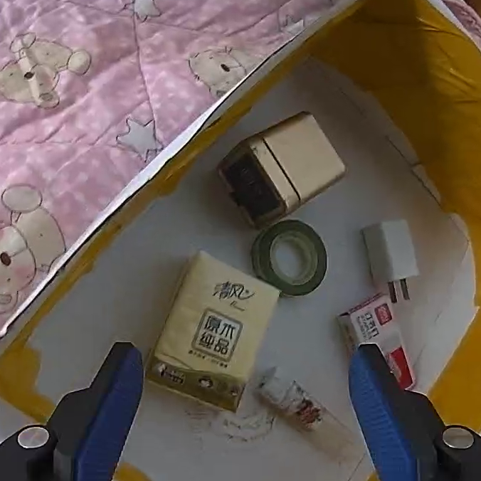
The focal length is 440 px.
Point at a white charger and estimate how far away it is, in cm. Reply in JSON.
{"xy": [388, 242], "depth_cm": 29.0}
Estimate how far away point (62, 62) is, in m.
0.249
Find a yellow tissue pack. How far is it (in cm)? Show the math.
Position in the image: (210, 339)
Endpoints: (188, 396), (239, 270)
Span in pixels = sqrt((239 - 188)^2 + (396 - 270)^2) = 136 px
Actual span ≈ 7.2 cm
Distance = focal length * actual span / span in pixels = 440 * 7.2 / 136 = 23.3 cm
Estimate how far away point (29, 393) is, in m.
0.170
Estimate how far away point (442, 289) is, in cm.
32.9
